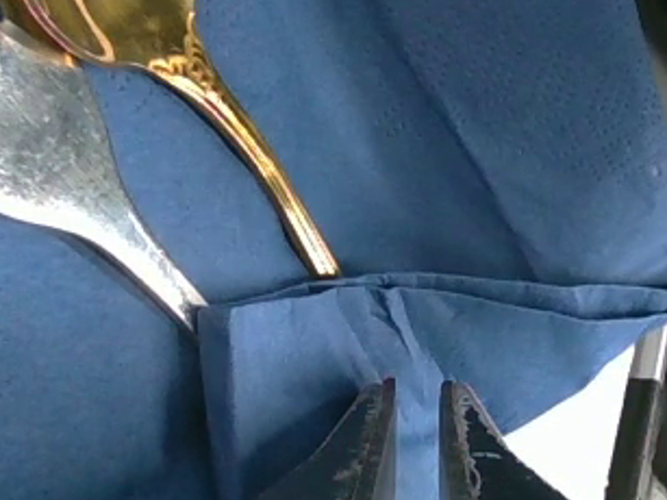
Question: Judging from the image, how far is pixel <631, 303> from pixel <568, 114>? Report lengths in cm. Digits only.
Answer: 4.6

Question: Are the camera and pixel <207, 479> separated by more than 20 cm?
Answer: no

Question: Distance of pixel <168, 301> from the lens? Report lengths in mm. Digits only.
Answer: 117

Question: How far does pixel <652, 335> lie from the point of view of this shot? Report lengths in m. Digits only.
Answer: 0.359

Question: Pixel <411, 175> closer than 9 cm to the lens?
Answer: no

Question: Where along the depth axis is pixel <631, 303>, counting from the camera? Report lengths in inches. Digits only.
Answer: 6.9

